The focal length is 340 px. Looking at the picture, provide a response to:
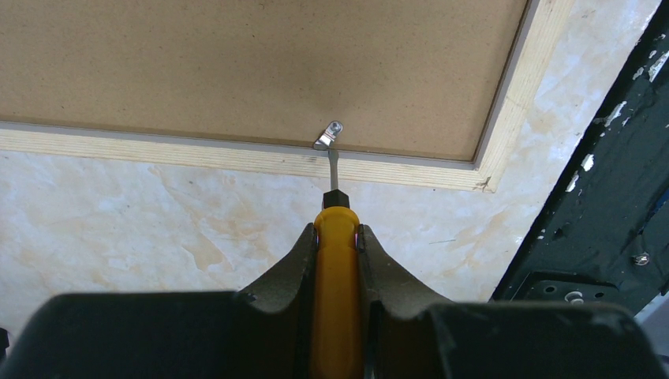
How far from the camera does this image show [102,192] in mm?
242

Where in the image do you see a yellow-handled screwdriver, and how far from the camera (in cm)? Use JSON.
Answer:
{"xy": [336, 308], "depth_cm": 9.8}

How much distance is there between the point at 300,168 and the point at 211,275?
150 mm

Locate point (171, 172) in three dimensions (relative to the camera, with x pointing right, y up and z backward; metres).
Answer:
(-0.115, 0.012, -0.231)

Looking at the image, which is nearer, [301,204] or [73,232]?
[301,204]

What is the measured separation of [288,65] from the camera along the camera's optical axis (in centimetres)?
17.6

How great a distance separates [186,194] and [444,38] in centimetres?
19.3

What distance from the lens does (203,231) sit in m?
0.260

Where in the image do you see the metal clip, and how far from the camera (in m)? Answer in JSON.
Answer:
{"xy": [328, 136], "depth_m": 0.196}

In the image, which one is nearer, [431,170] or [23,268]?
[431,170]

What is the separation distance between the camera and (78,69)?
0.599ft

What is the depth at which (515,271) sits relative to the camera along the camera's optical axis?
0.892ft

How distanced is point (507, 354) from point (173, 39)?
0.195 m

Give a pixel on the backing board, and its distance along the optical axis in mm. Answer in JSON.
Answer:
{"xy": [237, 63], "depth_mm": 177}

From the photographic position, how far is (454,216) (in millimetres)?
243

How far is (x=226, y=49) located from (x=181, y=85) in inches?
1.37

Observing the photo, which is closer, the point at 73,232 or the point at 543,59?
the point at 543,59

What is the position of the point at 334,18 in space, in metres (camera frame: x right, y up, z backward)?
(-0.003, 0.082, -0.163)

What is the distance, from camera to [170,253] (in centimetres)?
27.6

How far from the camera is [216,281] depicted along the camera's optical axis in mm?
294
